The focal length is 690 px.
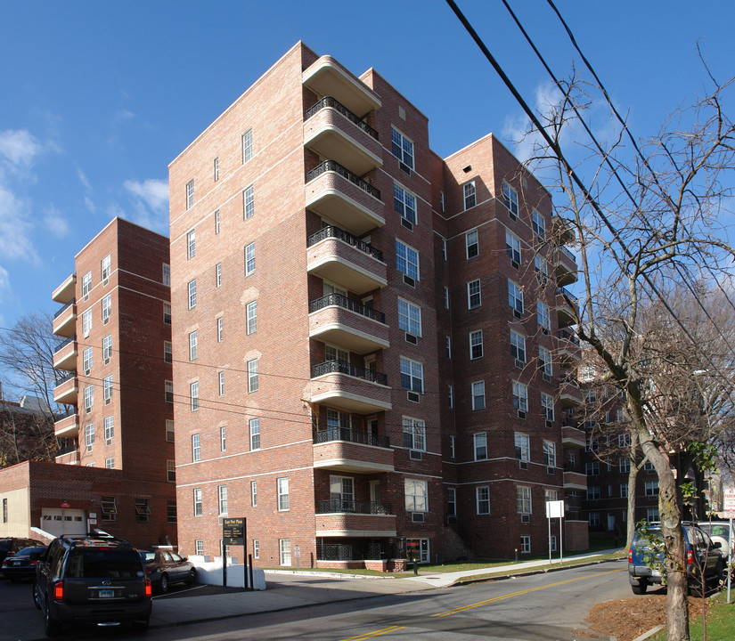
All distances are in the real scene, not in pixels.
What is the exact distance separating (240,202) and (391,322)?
1147 cm

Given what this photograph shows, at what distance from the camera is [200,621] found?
53.6 feet

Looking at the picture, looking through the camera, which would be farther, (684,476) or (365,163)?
(684,476)

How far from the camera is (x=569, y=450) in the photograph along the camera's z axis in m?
53.7

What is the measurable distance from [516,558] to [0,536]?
31.8m

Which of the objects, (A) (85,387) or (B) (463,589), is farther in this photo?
(A) (85,387)

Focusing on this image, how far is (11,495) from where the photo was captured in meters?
43.2

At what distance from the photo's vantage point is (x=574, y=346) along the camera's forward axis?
17.6m

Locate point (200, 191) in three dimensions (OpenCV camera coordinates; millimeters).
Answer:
(-10577, -8173, 43500)

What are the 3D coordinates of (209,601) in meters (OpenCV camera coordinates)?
(-4.53, 8.08, 19.70)

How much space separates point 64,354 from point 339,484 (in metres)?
31.4

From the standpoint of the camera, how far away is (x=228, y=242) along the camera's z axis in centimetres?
4019

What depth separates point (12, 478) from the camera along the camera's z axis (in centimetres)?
4306

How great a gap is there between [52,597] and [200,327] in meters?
28.3

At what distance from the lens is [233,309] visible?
1528 inches

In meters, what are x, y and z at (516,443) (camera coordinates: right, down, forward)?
(9.06, 7.51, 41.72)

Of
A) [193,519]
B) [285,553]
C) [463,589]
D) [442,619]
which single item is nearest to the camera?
[442,619]

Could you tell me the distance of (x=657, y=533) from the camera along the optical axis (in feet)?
52.0

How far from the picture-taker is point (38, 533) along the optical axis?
39531 mm

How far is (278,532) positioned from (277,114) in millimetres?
22034

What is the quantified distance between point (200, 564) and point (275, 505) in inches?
320

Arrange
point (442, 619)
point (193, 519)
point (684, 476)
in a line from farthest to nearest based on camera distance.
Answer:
1. point (684, 476)
2. point (193, 519)
3. point (442, 619)

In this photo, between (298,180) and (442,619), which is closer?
(442,619)
